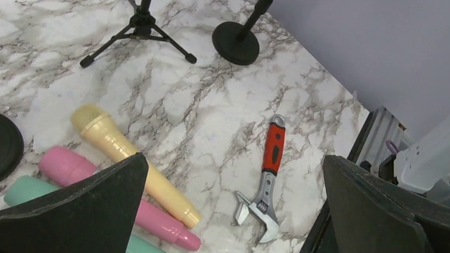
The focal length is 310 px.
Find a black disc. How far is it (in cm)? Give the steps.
Position in the image: (241, 53)
Edge pixels: (215, 29), (256, 58)
Apparent span = sqrt((256 - 215)^2 + (58 - 29)^2) = 50 px
Real span ≈ 10.6 cm
Depth = focal length * real span / apparent span = 310 * 10.6 / 50 = 65.7 cm
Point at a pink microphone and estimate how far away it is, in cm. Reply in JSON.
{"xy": [61, 164], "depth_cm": 37.8}
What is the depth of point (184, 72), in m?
0.581
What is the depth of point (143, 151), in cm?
47.7
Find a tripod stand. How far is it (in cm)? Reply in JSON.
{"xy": [142, 22], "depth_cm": 50.6}
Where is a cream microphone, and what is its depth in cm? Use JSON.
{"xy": [92, 122], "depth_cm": 41.3}
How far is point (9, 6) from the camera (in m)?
0.479
